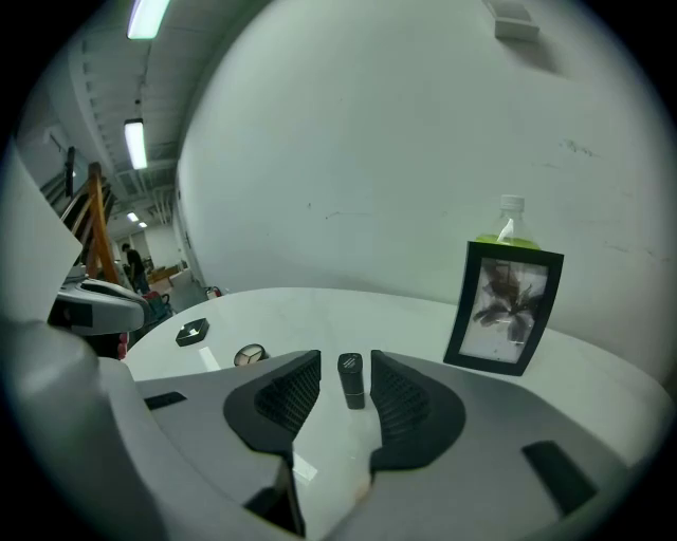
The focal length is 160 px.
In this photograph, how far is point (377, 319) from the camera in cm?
28.3

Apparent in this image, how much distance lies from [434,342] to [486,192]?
260 millimetres

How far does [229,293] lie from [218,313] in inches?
46.45

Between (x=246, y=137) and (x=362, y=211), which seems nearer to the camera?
(x=362, y=211)

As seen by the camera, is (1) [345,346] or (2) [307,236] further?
(2) [307,236]

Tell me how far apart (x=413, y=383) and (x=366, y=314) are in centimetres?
24.0

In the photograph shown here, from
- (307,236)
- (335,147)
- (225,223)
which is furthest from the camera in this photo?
(225,223)

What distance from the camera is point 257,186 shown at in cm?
52.2

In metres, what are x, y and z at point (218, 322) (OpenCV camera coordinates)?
(-0.296, 0.118, 0.312)

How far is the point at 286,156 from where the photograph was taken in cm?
40.1

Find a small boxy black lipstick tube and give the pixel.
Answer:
(350, 381)

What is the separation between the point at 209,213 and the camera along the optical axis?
971 millimetres

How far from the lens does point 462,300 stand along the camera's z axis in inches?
6.22

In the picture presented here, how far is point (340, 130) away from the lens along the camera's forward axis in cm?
29.4

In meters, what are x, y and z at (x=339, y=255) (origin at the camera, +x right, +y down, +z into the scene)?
(-0.013, -0.046, 0.416)

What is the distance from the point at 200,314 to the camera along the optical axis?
0.348 metres

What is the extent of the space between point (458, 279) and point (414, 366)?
0.874 ft

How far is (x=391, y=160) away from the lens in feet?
0.872
